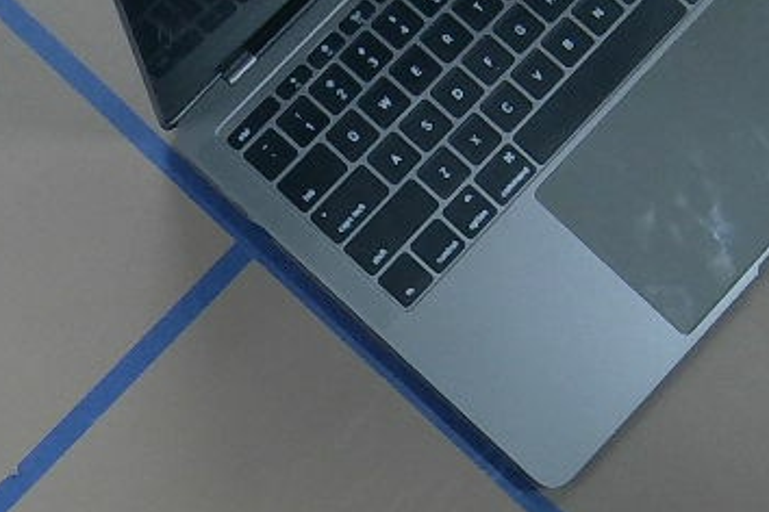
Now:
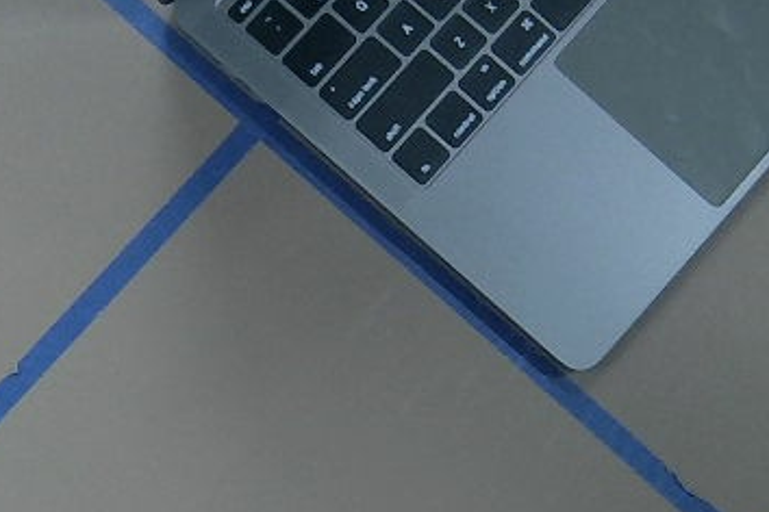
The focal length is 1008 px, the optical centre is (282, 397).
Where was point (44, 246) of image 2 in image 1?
[47, 354]
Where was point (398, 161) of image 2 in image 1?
[384, 284]
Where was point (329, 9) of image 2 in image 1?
[322, 139]
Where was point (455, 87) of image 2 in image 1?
[439, 215]
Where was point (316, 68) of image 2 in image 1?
[308, 194]
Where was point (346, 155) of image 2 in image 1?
[334, 276]
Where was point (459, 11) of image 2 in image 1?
[445, 144]
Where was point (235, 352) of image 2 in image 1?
[224, 460]
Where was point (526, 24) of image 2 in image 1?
[508, 158]
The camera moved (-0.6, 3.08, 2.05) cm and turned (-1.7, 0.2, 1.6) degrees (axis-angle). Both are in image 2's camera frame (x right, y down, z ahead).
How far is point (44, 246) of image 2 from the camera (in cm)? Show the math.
Match in image 1: (47, 354)
Lens distortion: small
Without the rotation = (47, 354) rotated by (1.7, -0.2, -1.6) degrees = (41, 331)
Shift in y = 331 - 246 = 85 px
Pixels from centre = 331 - 397 = -66 px
Depth = (focal length * move down - pixels from centre * move ahead) / shift = (1008 * 3.08 - (-66) * 2.05) / 85 = (3104.64 - (-135.3)) / 85 = 3239.94 / 85 = 38.1 cm
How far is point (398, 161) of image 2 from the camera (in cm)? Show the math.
Match in image 1: (384, 284)
Lens distortion: small
Without the rotation = (384, 284) rotated by (1.7, -0.2, -1.6) degrees = (377, 251)
Shift in y = 251 - 161 = 90 px
Pixels from centre = 251 - 397 = -146 px
Depth = (focal length * move down - pixels from centre * move ahead) / shift = (1008 * 3.08 - (-146) * 2.05) / 90 = (3104.64 - (-299.3)) / 90 = 3403.94 / 90 = 37.8 cm
